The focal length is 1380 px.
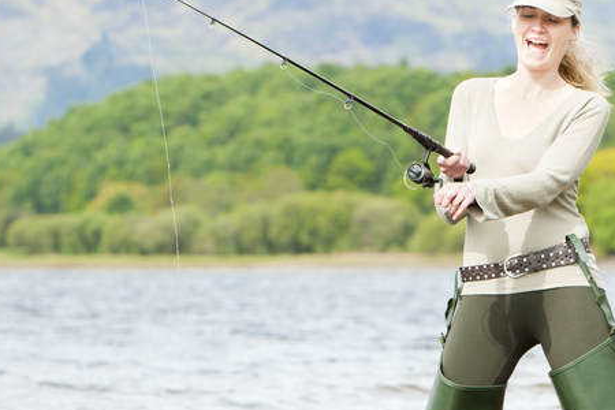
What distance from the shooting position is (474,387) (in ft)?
23.9

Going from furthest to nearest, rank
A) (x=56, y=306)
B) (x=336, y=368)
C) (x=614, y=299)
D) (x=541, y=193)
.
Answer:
1. (x=614, y=299)
2. (x=56, y=306)
3. (x=336, y=368)
4. (x=541, y=193)

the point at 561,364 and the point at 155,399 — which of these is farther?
the point at 155,399

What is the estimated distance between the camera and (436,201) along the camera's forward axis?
6712mm

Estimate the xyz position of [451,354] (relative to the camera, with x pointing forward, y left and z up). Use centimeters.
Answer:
(734, -76, -79)

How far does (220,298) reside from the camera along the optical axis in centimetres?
7783

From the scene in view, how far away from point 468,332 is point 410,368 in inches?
778

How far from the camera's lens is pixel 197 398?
2032 centimetres

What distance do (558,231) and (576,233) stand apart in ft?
0.32

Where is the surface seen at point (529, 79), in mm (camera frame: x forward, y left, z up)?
(7281, -1168, 657)

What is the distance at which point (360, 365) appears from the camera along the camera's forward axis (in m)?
27.3

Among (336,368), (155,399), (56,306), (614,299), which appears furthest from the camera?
(614,299)

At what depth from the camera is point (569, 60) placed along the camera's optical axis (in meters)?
7.47

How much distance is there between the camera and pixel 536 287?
280 inches

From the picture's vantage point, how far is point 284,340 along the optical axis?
120 feet

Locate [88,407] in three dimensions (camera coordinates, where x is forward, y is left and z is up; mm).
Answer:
(18829, 2991, -2768)

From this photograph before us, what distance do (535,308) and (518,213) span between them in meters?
0.55

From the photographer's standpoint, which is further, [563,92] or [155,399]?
[155,399]

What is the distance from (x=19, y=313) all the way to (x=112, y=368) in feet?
99.3

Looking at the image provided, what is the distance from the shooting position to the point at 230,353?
31120mm

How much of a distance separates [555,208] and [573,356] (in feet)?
2.52

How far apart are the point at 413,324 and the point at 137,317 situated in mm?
11397
